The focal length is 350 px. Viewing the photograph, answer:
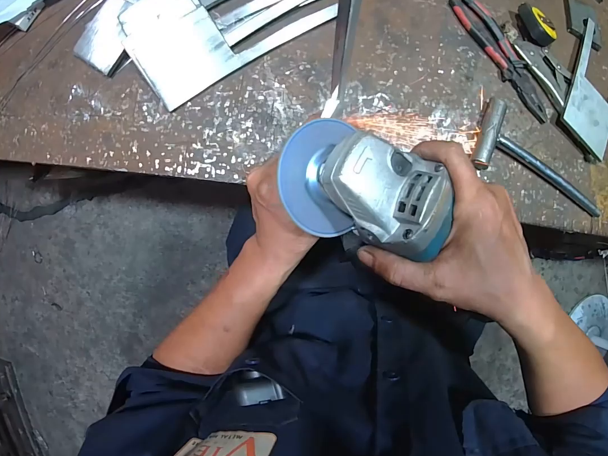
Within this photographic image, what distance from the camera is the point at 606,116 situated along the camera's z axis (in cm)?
33.7

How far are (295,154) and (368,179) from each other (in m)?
0.07

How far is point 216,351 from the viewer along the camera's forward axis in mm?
343

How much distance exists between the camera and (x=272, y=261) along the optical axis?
33.5 centimetres

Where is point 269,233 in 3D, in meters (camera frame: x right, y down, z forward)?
(-0.032, 0.006, 0.324)

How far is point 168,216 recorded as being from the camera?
3.389 feet

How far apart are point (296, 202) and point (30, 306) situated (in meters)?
1.39

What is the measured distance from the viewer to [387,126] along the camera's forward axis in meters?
0.37

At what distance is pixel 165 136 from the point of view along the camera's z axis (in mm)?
373

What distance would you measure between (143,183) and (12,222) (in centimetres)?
70.4

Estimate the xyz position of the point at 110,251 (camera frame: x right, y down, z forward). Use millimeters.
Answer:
(-642, 84, 1029)

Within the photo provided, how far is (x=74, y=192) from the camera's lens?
38.48 inches

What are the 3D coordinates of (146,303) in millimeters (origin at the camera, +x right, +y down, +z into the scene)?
(-520, 254, 1048)

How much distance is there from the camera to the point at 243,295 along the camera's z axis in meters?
0.34

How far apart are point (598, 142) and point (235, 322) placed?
1.684ft

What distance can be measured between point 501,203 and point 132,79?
42.2 cm

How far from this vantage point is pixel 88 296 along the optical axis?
3.436 feet
